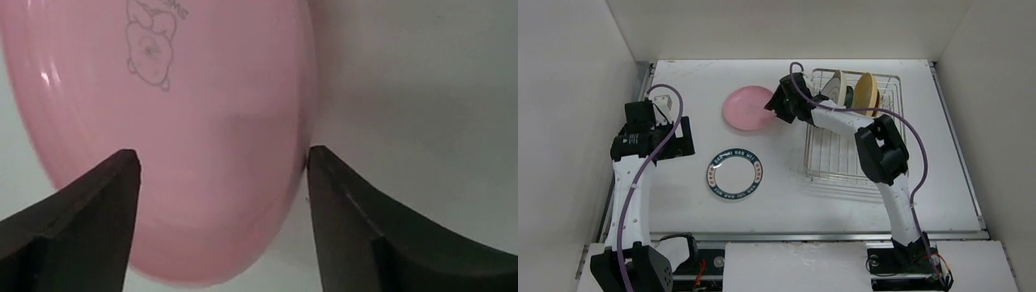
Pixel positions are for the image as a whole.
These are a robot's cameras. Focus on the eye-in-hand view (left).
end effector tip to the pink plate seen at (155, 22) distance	8.5 cm
